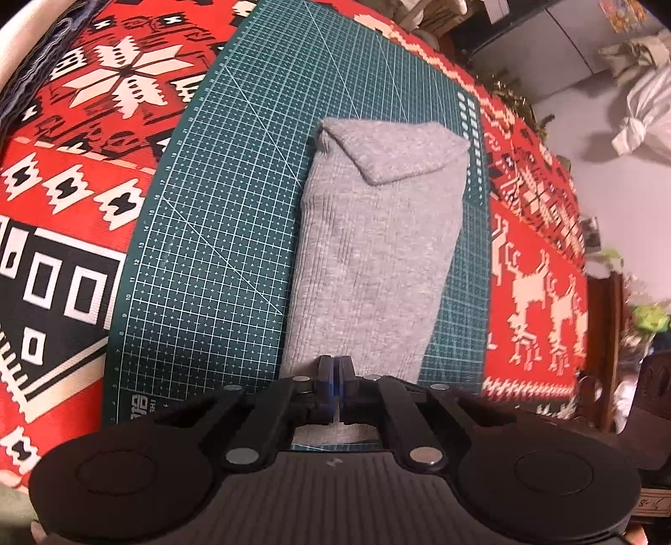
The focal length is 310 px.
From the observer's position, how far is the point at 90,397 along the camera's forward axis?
0.425 feet

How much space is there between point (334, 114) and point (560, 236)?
0.408 meters

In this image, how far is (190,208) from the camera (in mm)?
167

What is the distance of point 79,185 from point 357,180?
6.93 inches

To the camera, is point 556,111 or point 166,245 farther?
point 556,111

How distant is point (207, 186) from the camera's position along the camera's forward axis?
0.173 metres

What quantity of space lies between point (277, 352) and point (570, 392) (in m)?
0.472

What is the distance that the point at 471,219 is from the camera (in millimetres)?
283

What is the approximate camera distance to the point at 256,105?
0.192 meters

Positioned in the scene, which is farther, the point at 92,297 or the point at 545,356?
the point at 545,356

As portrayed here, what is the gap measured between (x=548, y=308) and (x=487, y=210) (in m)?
0.173

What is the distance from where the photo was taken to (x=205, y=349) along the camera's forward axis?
16.4 centimetres

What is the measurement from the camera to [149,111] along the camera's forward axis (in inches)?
6.15

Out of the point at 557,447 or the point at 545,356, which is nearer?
the point at 557,447

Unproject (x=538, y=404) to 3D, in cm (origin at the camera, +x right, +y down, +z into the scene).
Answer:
(26.3, 14.5, 32.3)

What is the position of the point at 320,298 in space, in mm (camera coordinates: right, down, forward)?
(-8, 3, 169)

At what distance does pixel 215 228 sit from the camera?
17.4 centimetres

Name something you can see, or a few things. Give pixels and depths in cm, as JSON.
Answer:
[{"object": "green cutting mat", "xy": [210, 251], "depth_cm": 17.1}, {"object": "grey ribbed garment", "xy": [369, 260], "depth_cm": 17.8}, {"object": "red patterned tablecloth", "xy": [84, 167], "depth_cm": 13.5}]
